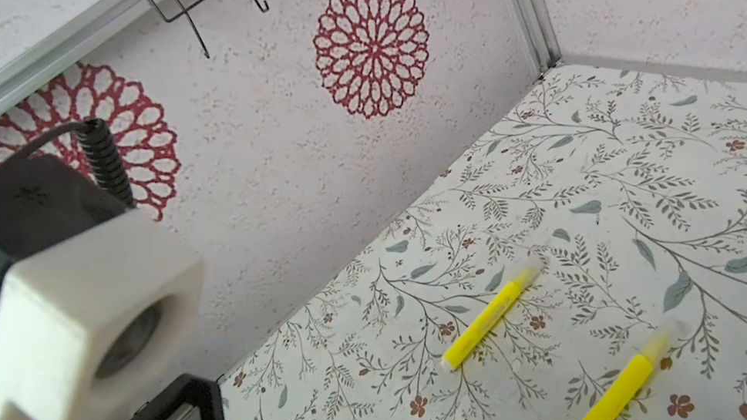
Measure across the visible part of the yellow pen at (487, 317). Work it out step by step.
Physical size ~ 12.4 cm
Edges: (449, 363), (537, 261)
Apparent size = sqrt((537 - 449)**2 + (363 - 261)**2) = 135 px
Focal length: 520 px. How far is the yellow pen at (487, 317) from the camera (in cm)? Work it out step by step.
Distance from the camera = focal length * physical size / apparent size = 520 * 12.4 / 135 = 47.8 cm
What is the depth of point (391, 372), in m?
0.500
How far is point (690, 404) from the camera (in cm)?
35.2
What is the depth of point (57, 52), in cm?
50.3
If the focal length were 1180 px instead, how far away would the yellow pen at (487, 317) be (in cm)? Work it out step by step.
Distance from the camera = focal length * physical size / apparent size = 1180 * 12.4 / 135 = 108.4 cm
